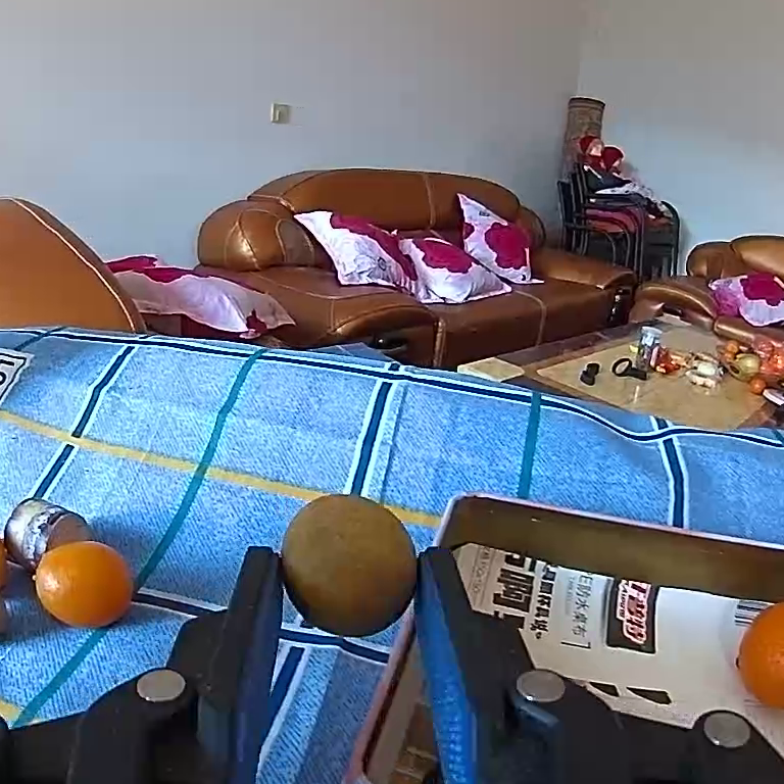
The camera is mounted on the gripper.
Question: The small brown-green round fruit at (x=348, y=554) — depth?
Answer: 10.9 centimetres.

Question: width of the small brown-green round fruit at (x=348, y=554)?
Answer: 2.4 centimetres.

